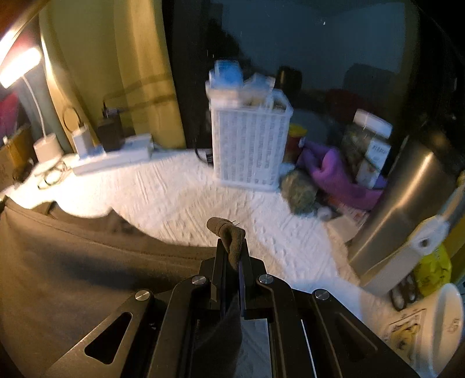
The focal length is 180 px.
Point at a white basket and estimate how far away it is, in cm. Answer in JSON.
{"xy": [249, 137], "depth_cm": 20.2}
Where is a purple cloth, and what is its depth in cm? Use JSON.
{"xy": [323, 171], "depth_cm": 20.1}
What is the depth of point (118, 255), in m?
0.144
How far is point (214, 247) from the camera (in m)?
0.183
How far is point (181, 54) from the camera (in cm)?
18.7
